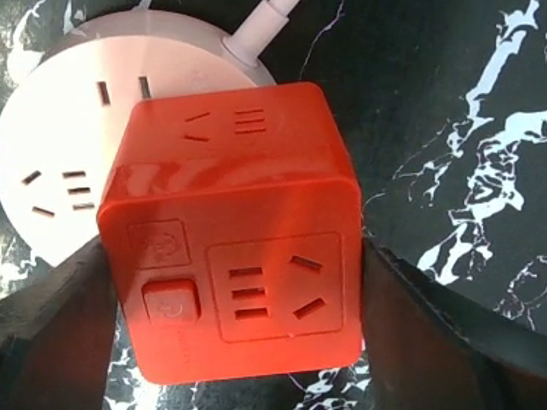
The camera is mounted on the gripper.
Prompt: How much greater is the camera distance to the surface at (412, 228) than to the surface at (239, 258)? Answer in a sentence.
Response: The surface at (412, 228) is more remote from the camera than the surface at (239, 258) by 4 in.

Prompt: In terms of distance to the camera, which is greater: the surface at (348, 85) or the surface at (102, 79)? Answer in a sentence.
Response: Of the surface at (348, 85) and the surface at (102, 79), the more remote from the camera is the surface at (348, 85).

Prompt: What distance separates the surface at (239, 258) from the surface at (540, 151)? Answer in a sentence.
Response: Going straight from the surface at (239, 258) to the surface at (540, 151) covers 6 in.

